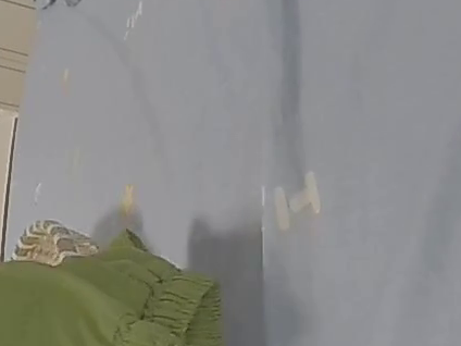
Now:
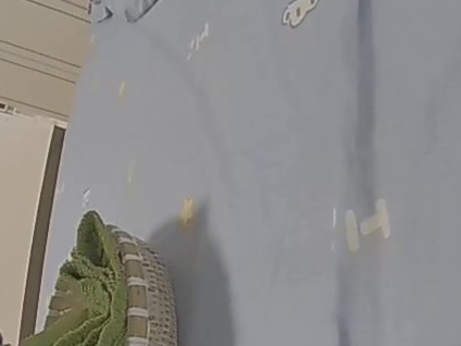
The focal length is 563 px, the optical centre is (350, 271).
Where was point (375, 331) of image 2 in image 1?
[310, 315]
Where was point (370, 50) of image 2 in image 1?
[294, 14]
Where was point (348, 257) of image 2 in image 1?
[280, 237]
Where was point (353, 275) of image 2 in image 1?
[286, 256]
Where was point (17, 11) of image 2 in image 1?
out of view
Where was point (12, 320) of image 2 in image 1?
out of view
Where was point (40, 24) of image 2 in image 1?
out of view
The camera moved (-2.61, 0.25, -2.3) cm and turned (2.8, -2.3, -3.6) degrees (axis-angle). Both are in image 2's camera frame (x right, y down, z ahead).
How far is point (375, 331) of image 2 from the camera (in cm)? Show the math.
In image 1: (310, 315)
Lens distortion: small
Corrected for the turn = (310, 315) rotated by (-2.8, 2.3, 3.6) degrees = (329, 341)
Shift in x = 329 - 375 = -46 px
Pixels from centre = 329 - 350 = -21 px
Depth = (focal length · move right - pixels from centre · move ahead) / shift = (563 · (-2.61) - (-21) · (-2.3)) / (-46) = (-1469.43 - 48.3) / (-46) = -1517.73 / (-46) = 33.0 cm
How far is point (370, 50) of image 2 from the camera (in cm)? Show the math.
In image 1: (294, 14)
Lens distortion: too large to triangulate
Estimated depth ≈ 38.2 cm
